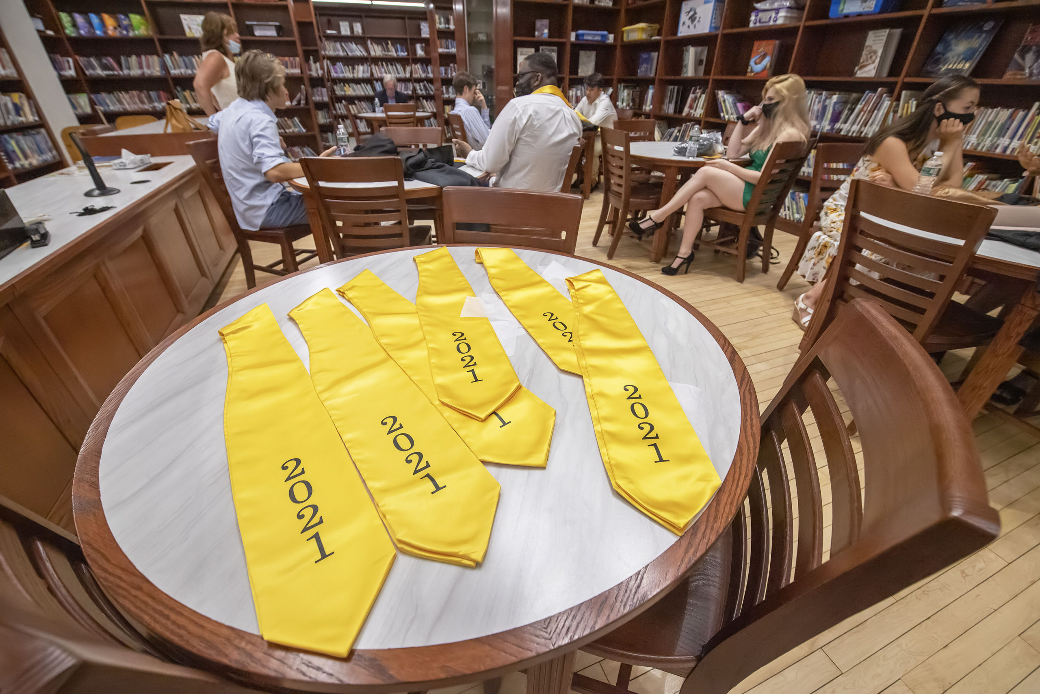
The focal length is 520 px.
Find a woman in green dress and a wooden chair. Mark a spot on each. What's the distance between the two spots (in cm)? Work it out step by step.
Woman in green dress: at (731, 175), depth ≈ 273.8 cm
Wooden chair: at (914, 265), depth ≈ 149.0 cm
Offset in the image plane ≈ 67.1 cm
Depth offset = 273.8 − 149.0 = 124.8 cm
Total distance = √(offset in the image plane² + depth offset²) = √(67.1² + 124.8²) = 141.7 cm
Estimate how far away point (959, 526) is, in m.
0.51
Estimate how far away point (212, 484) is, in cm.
73.5
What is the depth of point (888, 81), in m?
2.91
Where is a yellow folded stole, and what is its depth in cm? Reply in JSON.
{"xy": [297, 497], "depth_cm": 72.5}
